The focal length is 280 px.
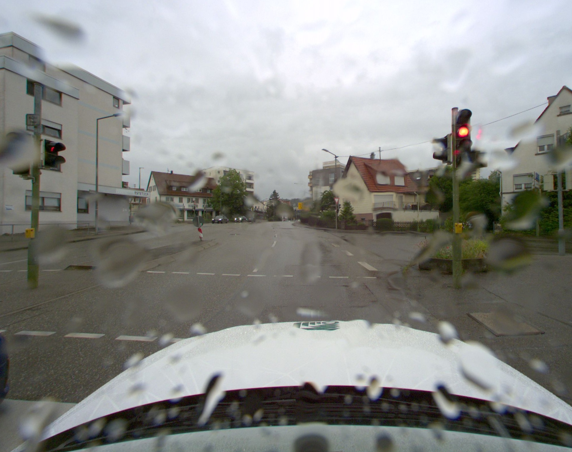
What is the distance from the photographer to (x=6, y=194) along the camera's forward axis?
72.4 feet

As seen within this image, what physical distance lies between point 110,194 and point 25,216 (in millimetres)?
9179

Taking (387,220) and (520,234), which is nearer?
(520,234)

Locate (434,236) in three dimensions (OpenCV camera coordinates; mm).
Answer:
(4122, 294, 7392)

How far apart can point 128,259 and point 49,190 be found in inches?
841

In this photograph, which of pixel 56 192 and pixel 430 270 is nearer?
pixel 430 270

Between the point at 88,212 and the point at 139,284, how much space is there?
1119 inches

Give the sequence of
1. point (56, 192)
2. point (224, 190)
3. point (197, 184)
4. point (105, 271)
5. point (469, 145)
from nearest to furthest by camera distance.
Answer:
point (469, 145), point (105, 271), point (56, 192), point (224, 190), point (197, 184)

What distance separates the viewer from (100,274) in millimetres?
7558

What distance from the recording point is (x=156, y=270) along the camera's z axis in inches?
323

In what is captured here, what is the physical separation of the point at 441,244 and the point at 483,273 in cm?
125

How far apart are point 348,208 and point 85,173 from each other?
27.0m

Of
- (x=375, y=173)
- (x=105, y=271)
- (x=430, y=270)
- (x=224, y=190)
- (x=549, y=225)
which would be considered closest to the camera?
(x=430, y=270)

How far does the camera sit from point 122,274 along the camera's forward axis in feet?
24.9

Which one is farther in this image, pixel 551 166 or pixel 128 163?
pixel 128 163

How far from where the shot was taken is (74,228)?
26589 mm

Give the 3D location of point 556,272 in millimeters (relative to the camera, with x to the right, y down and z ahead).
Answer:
(6157, 1038, 5838)

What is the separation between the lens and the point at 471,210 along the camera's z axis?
27.9 meters

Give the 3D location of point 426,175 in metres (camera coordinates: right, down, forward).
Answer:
(28.23, -10.07, 53.11)

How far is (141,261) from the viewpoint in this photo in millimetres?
8843

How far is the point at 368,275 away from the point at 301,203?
5589 cm

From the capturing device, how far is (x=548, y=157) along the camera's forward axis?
19528mm

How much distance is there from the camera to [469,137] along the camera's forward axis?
4890 millimetres
